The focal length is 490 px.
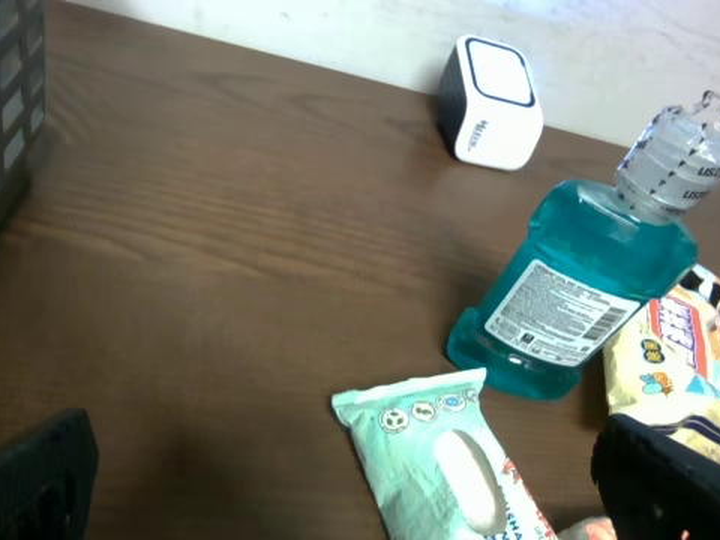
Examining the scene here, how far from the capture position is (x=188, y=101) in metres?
0.421

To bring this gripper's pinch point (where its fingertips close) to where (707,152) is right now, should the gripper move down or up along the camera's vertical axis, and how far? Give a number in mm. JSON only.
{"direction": "up", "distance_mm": 79}

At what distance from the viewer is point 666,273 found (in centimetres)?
22.4

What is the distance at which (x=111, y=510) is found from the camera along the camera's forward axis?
0.636 ft

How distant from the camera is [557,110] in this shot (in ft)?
2.037

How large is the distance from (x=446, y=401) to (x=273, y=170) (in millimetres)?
237

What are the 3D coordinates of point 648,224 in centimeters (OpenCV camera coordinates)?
(12.6, -2.0, 21.2)

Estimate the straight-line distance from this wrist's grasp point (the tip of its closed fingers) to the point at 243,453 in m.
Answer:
0.150

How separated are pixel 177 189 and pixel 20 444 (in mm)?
287

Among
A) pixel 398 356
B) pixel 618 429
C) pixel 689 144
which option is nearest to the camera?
pixel 618 429

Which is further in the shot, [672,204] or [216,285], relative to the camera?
[216,285]

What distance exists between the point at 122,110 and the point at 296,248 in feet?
0.625

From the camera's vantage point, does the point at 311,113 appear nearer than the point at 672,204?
No

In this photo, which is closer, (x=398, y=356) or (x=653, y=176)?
(x=653, y=176)

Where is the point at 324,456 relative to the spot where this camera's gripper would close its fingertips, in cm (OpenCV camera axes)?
(-1.6, 5.7, 14.1)

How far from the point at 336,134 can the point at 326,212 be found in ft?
0.396

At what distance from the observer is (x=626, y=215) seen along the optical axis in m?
0.213

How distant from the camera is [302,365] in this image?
0.269 metres

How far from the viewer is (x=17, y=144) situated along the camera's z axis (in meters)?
0.246

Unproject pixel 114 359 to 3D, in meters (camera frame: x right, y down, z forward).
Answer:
(-0.121, 0.044, 0.239)

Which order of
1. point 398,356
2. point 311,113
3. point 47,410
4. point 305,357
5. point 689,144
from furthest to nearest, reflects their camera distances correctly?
point 311,113
point 398,356
point 305,357
point 47,410
point 689,144

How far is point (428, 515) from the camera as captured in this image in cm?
20.2

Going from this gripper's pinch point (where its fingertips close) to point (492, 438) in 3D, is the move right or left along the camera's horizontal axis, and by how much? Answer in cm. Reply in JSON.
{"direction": "right", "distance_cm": 6.1}

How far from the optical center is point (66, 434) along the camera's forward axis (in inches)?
3.31

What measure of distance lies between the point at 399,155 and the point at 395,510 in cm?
33.2

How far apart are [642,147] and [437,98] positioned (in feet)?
1.374

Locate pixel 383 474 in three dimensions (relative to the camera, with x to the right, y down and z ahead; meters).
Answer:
(0.010, 0.093, 0.221)
